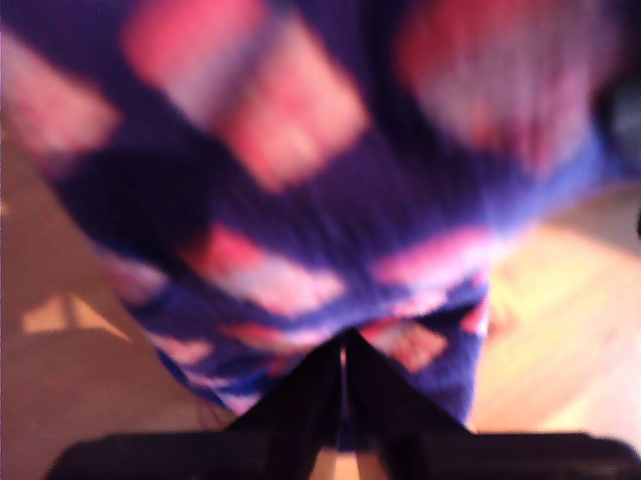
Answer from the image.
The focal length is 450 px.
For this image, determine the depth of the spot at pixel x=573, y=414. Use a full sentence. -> The range from the camera to the spot at pixel x=573, y=414 is 21.1cm.
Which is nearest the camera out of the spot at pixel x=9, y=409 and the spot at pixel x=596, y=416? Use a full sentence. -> Of the spot at pixel x=9, y=409 and the spot at pixel x=596, y=416, the lower depth value goes to the spot at pixel x=9, y=409.
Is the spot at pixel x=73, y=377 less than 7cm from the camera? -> no
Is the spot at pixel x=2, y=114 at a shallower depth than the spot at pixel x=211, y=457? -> no
